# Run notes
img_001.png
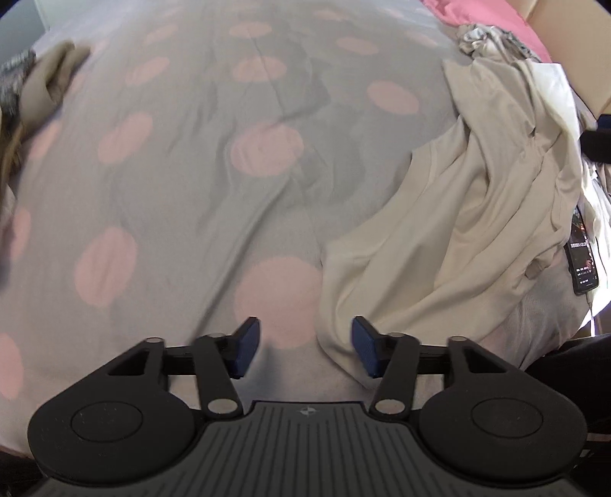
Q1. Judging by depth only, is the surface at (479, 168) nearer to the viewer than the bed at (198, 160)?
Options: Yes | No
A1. No

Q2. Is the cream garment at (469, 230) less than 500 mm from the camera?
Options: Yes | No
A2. Yes

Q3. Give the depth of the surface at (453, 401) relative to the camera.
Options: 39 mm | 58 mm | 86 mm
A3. 58 mm

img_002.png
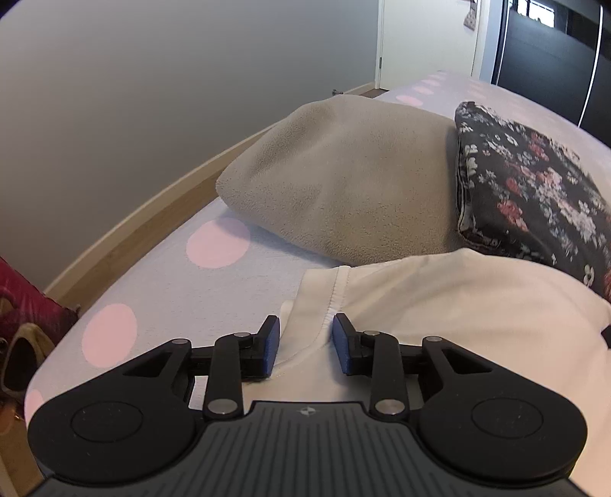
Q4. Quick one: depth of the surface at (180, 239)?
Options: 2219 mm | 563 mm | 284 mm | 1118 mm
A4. 284 mm

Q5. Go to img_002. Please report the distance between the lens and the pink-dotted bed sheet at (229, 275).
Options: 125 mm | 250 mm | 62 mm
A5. 250 mm

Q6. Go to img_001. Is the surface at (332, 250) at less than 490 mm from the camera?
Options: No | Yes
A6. Yes

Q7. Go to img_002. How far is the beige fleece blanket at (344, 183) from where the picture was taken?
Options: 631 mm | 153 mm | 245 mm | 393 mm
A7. 245 mm

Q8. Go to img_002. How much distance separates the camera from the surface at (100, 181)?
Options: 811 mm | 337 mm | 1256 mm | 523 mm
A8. 811 mm

